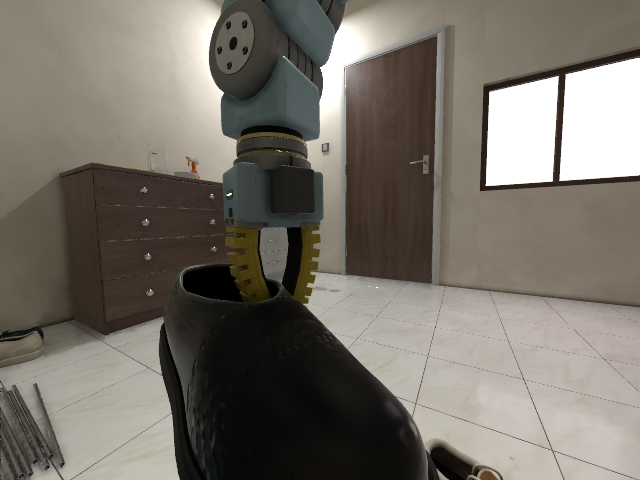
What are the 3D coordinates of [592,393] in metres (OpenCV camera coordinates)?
(0.845, 0.476, 0.756)

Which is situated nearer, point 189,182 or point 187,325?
point 187,325

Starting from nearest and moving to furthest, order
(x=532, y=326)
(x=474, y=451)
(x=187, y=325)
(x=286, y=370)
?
(x=286, y=370)
(x=187, y=325)
(x=474, y=451)
(x=532, y=326)

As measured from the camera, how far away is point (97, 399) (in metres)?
0.755

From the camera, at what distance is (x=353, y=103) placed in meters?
2.298

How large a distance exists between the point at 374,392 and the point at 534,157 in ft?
7.530

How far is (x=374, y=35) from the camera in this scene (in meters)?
2.163

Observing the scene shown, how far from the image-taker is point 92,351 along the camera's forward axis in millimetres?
1041

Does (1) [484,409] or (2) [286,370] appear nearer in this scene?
(2) [286,370]

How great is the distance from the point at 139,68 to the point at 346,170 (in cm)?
171.3

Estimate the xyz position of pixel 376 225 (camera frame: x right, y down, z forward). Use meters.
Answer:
(0.525, -0.135, 2.268)

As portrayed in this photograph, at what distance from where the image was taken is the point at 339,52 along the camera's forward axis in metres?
2.338

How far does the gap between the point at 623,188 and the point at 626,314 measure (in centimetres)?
75.1

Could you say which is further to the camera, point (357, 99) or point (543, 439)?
point (357, 99)

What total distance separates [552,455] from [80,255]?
1972mm

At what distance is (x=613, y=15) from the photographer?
4.781 feet

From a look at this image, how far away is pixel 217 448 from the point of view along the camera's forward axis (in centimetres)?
11.1

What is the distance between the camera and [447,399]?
2.421 ft

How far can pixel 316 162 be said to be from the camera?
2.547 meters

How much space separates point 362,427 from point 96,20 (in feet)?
7.692

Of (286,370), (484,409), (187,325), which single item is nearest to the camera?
(286,370)

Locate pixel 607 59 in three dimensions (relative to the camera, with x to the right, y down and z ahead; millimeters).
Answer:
(1778, -1116, 1508)

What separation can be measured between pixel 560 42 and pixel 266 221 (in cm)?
246.0
